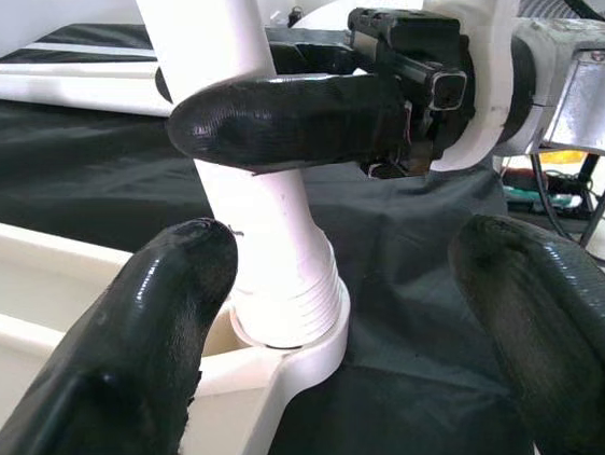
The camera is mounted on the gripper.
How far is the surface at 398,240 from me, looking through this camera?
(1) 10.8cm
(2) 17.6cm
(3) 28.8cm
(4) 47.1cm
(3) 28.8cm
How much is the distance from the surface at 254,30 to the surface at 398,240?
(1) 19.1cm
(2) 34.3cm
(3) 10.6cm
(1) 19.1cm
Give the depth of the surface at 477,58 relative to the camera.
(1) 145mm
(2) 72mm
(1) 145mm
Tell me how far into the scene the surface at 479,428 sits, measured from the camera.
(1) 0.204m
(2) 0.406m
(1) 0.204m
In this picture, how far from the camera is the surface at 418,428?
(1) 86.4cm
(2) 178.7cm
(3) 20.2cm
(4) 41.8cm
(3) 20.2cm
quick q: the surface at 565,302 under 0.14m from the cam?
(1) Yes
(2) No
(1) Yes
